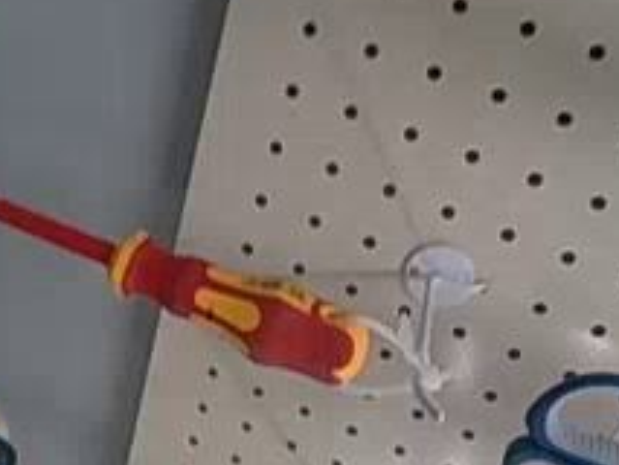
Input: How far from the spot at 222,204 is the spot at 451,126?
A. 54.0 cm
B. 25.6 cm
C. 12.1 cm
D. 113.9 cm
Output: C. 12.1 cm
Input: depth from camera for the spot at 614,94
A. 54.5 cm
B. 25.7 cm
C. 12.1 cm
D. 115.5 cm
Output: B. 25.7 cm
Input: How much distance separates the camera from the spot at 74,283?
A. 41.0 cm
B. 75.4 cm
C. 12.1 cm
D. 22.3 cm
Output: A. 41.0 cm
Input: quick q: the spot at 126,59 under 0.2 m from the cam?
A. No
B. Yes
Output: A. No
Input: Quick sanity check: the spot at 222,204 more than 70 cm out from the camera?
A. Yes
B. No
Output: B. No
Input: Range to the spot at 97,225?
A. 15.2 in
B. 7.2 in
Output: A. 15.2 in
